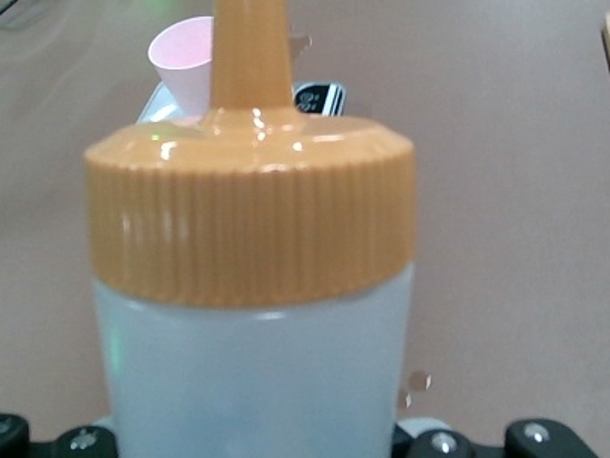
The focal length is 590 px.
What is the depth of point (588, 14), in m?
0.631
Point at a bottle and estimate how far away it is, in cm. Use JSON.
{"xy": [250, 225], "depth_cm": 6.9}
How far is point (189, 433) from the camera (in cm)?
7.7
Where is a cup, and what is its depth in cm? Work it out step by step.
Position in the image: (179, 51)
Endpoints: (177, 105), (181, 21)
Size in pixels = √((181 - 177)² + (105 - 21)²) = 84 px
Real size ≈ 7.8 cm
Depth = focal length · real size / size in pixels = 590 · 7.8 / 84 = 54.8 cm
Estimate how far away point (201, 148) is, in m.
0.075
